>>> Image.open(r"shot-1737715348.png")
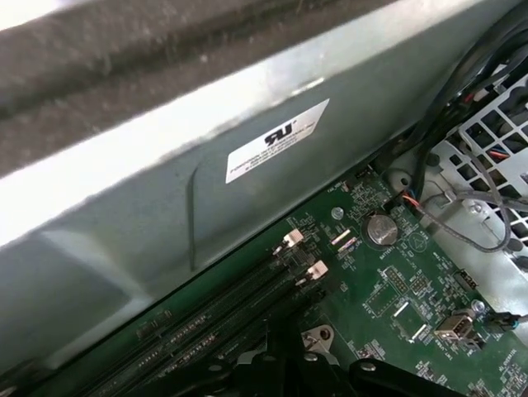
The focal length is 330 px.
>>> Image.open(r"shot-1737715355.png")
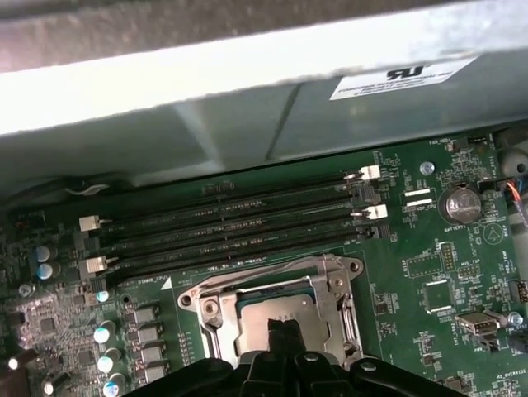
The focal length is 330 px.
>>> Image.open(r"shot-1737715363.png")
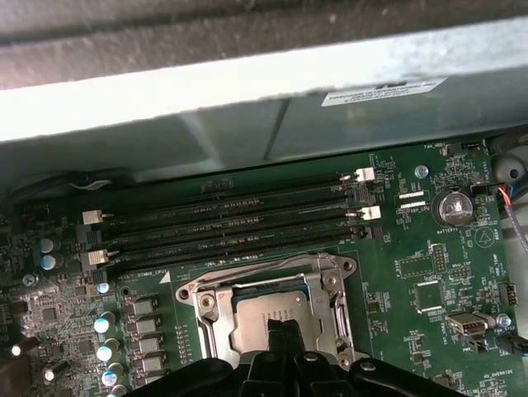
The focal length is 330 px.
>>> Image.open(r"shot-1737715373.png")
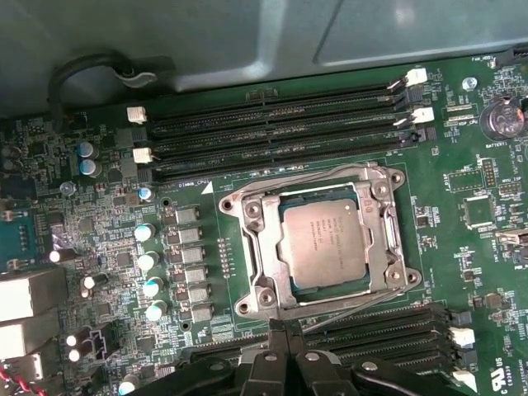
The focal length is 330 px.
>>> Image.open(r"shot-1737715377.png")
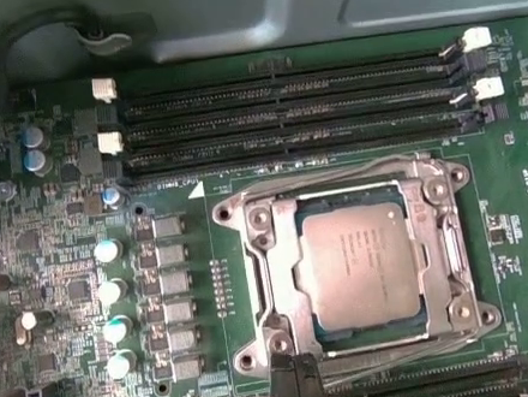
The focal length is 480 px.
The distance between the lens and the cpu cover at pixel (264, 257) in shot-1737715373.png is 0.170 metres.
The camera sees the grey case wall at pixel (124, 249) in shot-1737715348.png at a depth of 0.083 metres.
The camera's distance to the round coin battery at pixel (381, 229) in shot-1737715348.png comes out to 0.196 metres.
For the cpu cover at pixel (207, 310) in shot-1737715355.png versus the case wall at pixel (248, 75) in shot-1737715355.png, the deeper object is the cpu cover.
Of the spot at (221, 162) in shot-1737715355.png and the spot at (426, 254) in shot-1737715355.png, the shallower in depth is the spot at (221, 162) in shot-1737715355.png.
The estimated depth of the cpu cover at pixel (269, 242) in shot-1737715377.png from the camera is 0.180 metres.
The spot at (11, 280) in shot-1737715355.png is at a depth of 0.172 metres.
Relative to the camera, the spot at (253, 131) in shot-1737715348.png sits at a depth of 0.069 metres.
